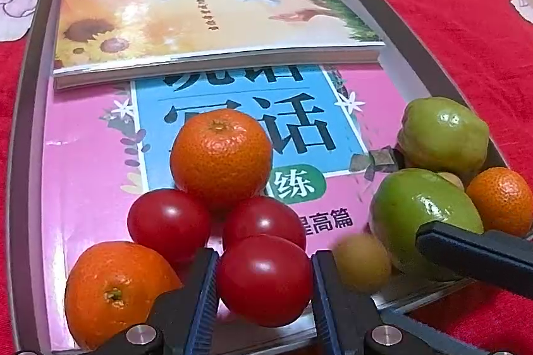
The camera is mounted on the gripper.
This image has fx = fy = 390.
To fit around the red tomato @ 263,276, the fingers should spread 2.7 cm.
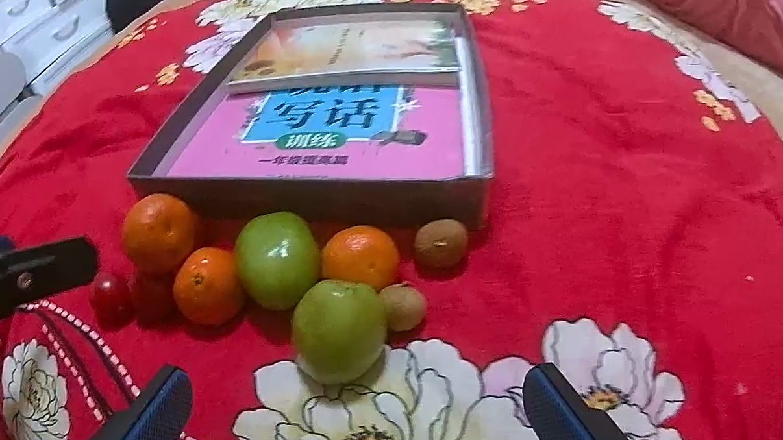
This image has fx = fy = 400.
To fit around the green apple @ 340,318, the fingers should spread 3.8 cm.
